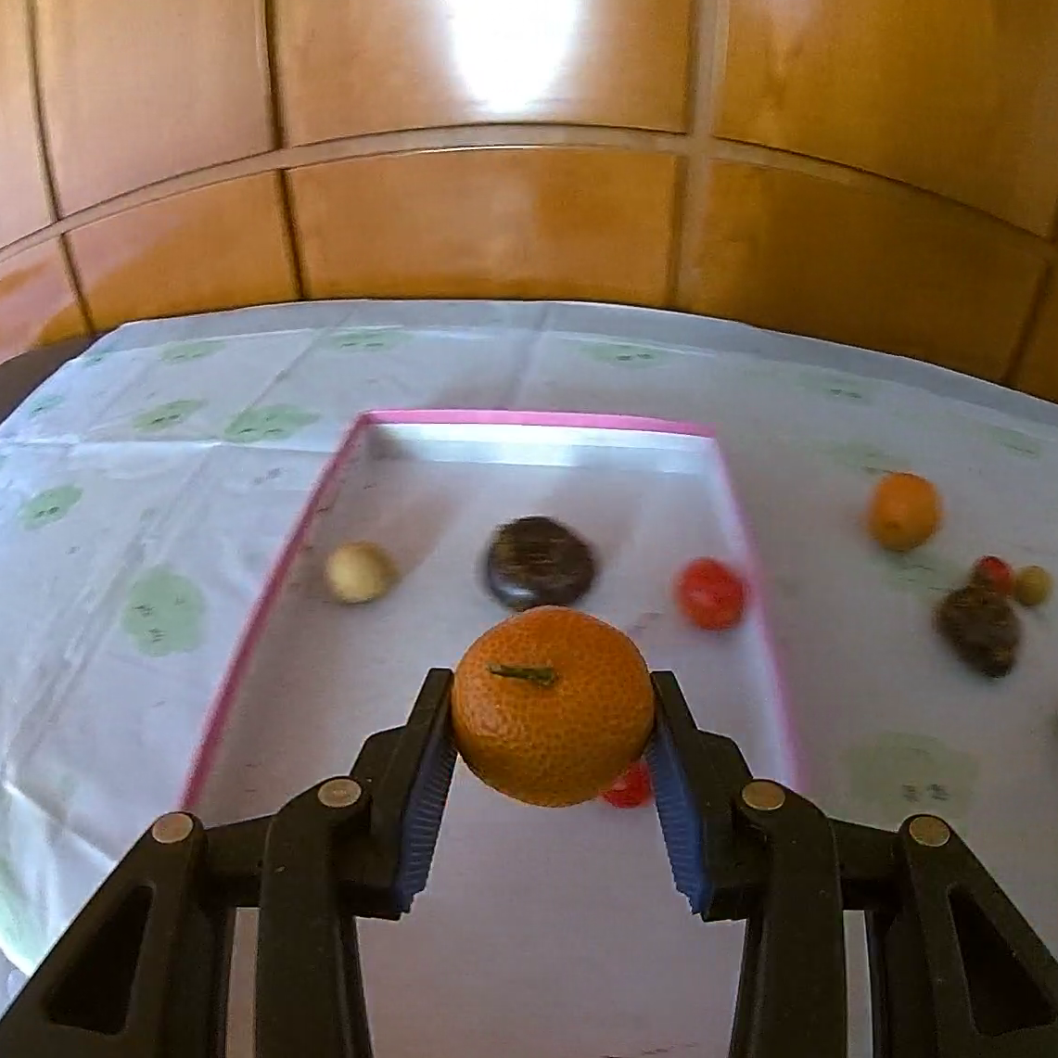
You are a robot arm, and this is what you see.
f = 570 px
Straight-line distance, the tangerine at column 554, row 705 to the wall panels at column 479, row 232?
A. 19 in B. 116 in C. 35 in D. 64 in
A
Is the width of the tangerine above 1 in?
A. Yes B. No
A
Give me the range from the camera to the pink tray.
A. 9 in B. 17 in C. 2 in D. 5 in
A
